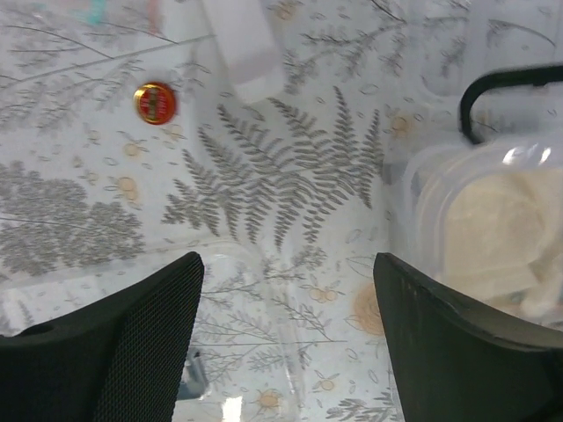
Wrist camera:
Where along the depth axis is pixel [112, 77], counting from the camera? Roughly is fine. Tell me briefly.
Pixel [112, 77] sits 10 inches from the camera.

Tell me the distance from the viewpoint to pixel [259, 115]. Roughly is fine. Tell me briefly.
Pixel [259, 115] lies at roughly 9 inches from the camera.

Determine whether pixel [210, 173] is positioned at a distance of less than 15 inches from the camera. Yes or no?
yes

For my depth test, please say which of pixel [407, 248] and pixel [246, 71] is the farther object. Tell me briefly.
Ranking pixel [407, 248] and pixel [246, 71] by depth, the farther comes out as pixel [407, 248].

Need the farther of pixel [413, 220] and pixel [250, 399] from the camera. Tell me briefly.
Depth comparison of pixel [413, 220] and pixel [250, 399]: the farther is pixel [250, 399].

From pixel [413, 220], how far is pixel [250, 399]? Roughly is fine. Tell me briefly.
In the real scene, pixel [413, 220] and pixel [250, 399] are separated by 7 inches, point to point.

